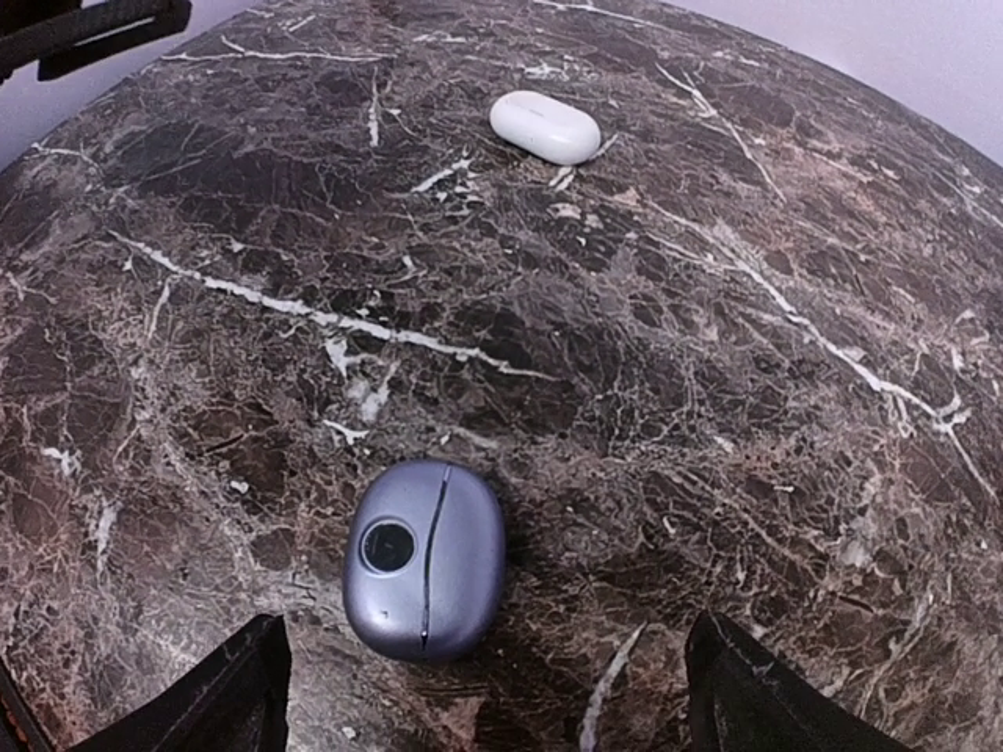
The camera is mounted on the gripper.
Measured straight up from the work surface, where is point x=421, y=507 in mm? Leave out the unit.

28

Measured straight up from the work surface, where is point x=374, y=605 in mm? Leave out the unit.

27

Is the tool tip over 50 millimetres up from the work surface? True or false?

True.

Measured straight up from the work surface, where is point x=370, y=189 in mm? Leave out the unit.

0

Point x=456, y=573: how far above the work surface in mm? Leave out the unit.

27

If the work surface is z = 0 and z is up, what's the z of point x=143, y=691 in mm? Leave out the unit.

0

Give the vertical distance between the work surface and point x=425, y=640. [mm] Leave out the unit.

26

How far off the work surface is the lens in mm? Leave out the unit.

175

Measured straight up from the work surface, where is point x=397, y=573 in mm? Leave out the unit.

28

